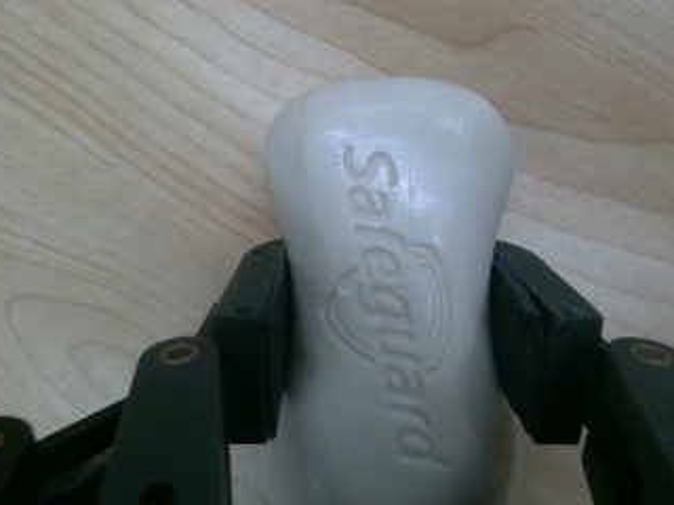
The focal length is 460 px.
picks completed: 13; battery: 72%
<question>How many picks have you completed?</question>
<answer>13 picks</answer>
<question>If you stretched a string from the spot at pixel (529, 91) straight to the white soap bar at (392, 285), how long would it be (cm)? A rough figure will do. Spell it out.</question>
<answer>seven centimetres</answer>
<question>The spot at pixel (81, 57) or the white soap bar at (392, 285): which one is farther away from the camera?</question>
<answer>the spot at pixel (81, 57)</answer>
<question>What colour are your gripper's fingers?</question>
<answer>My gripper's fingers are black.</answer>
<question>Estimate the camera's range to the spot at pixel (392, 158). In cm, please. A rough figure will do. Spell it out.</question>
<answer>seven centimetres</answer>
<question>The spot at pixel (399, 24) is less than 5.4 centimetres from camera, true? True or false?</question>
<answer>false</answer>
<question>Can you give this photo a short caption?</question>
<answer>Soap bar between gripper jaws</answer>
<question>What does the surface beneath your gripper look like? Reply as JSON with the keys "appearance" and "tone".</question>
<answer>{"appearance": "wood grain", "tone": "light"}</answer>
